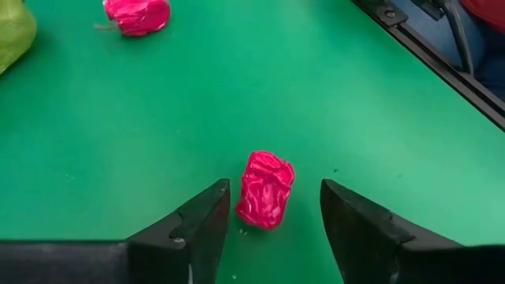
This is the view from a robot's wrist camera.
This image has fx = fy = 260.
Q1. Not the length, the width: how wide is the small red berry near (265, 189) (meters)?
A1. 0.02 meters

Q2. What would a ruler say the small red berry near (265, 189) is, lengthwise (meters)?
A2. 0.03 meters

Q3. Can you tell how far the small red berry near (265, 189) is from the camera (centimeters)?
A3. 10 centimeters

